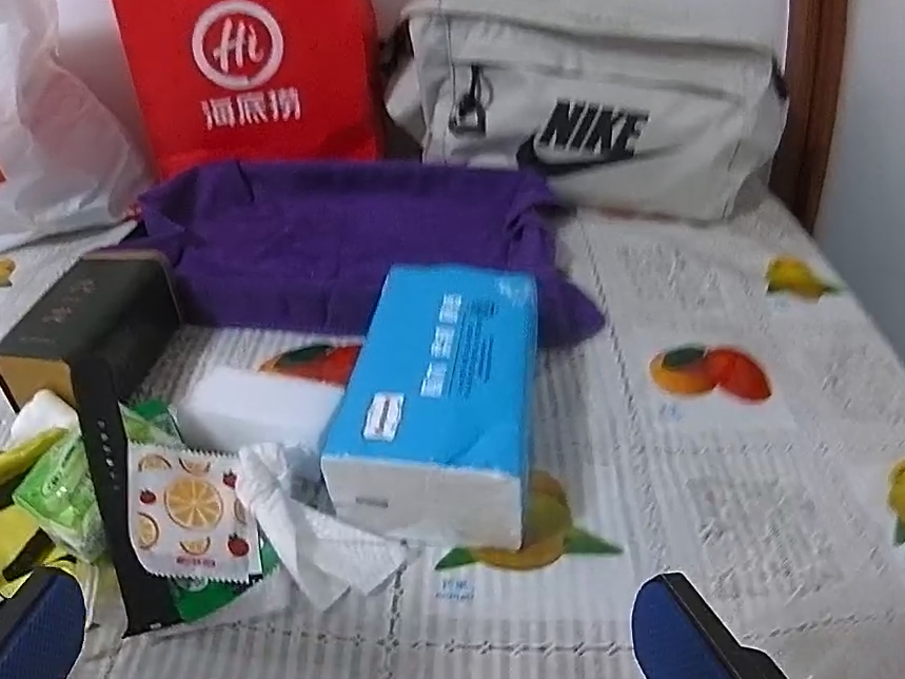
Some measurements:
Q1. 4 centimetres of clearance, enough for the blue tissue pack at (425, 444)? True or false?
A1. False.

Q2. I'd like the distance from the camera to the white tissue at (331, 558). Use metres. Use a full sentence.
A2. Seen from the camera, the white tissue at (331, 558) lies at a depth of 0.295 metres.

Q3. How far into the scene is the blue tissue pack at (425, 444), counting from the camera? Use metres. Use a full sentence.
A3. In this image, the depth of the blue tissue pack at (425, 444) is roughly 0.276 metres.

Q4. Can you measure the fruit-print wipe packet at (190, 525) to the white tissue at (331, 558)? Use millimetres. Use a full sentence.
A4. The distance from the fruit-print wipe packet at (190, 525) to the white tissue at (331, 558) is 67 millimetres.

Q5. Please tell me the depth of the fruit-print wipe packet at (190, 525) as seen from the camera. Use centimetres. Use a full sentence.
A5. From the viewpoint of this photo, the fruit-print wipe packet at (190, 525) is 28.1 centimetres away.

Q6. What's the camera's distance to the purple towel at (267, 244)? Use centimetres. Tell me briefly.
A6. The depth of the purple towel at (267, 244) is 53.5 centimetres.

